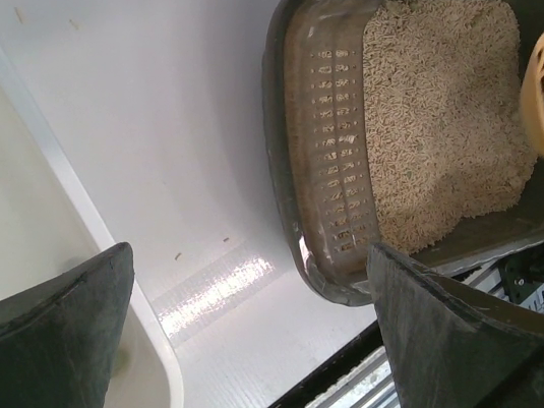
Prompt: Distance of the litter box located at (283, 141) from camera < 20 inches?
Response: yes

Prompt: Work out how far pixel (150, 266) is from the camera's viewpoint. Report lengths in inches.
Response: Approximately 12.3 inches.

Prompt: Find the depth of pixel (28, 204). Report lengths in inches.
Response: Its depth is about 10.6 inches.

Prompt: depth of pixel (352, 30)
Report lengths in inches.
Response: 11.1 inches or so.

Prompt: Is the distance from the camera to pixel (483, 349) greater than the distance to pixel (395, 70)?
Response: no

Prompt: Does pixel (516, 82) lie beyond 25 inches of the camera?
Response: no

